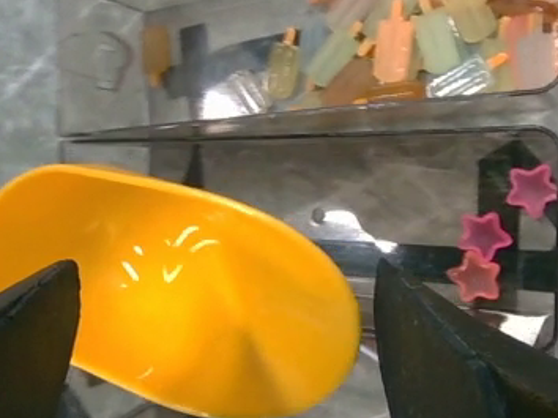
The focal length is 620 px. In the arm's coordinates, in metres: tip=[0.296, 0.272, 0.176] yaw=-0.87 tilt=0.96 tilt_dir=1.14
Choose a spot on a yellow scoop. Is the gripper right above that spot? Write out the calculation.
Yellow scoop: pixel (218, 313)
Going straight down, the gripper lands at: (253, 268)
Error right in the picture ~ -0.014 m
Error up in the picture ~ -0.015 m
Picture right, in the arm's axes = (cos(yaw), sin(yaw)) = (cos(-0.87), sin(-0.87)) = (0.645, -0.764)
Picture up, in the arm's axes = (-sin(yaw), cos(yaw)) = (0.764, 0.645)
Move = error right * picture right + error up * picture up = -0.014 * (0.645, -0.764) + (-0.015) * (0.764, 0.645) = (-0.020, 0.001) m
New position = tip + move = (0.296, 0.272) + (-0.020, 0.001) = (0.276, 0.273) m
Distance to move = sqrt((-0.020)**2 + 0.001**2) = 0.02002 m
Lined up (within 0.02 m)? 0.02002 >= 0.02, so no
